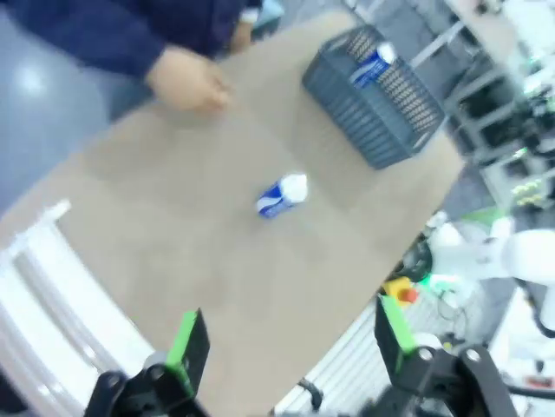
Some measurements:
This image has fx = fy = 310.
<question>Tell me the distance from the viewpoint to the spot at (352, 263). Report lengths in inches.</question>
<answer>Roughly 24.9 in</answer>
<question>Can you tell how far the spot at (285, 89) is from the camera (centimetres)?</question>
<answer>Roughly 65.6 cm</answer>
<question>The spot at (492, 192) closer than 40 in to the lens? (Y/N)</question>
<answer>N</answer>
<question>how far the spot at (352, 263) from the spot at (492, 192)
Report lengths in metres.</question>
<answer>Roughly 2.417 m</answer>
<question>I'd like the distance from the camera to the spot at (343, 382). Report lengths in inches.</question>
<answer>Roughly 28.2 in</answer>
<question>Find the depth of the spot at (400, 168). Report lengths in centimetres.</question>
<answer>Roughly 73.2 cm</answer>
